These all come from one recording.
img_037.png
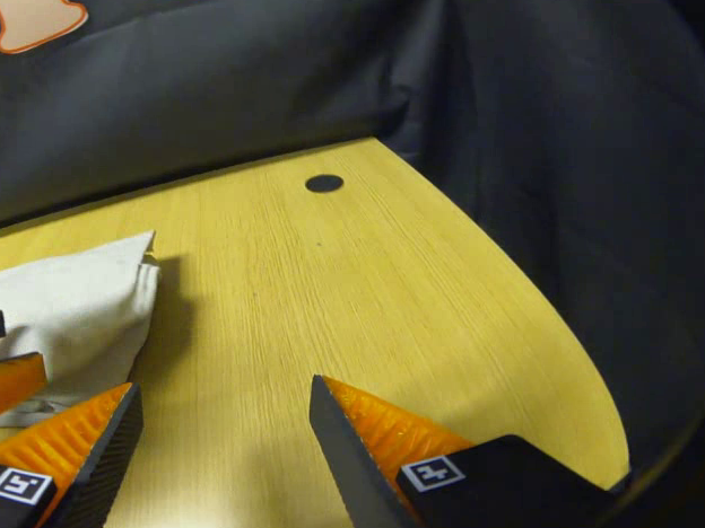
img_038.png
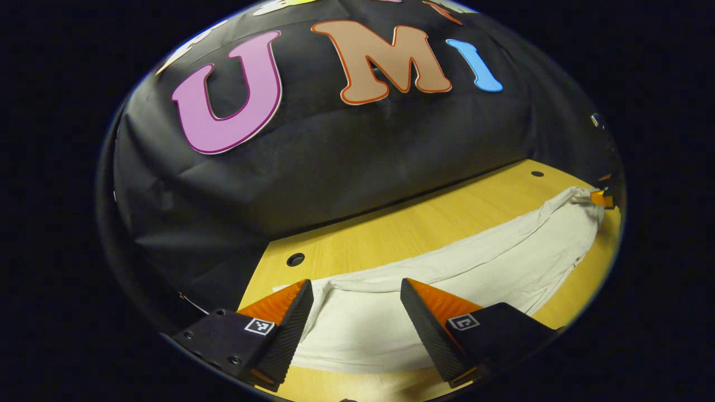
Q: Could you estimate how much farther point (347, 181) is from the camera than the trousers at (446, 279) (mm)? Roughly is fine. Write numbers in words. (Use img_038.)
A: one hundred sixty-five millimetres
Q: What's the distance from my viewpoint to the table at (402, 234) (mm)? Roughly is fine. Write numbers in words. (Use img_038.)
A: three hundred ninety-eight millimetres
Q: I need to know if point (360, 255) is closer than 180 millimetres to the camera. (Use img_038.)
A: no
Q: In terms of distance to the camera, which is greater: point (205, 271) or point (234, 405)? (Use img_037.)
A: point (205, 271)
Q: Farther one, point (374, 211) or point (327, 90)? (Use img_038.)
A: point (374, 211)
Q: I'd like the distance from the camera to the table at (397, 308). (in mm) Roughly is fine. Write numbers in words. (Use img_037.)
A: three hundred thirty-five millimetres
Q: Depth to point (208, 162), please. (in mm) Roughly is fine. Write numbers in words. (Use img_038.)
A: two hundred seventy-seven millimetres
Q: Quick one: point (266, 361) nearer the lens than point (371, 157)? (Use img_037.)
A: yes
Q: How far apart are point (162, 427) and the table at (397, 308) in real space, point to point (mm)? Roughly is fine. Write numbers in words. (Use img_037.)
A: two hundred thirty-three millimetres
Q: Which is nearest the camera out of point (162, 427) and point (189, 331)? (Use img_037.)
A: point (162, 427)
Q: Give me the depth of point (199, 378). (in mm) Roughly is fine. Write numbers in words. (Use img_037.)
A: two hundred seventy-four millimetres
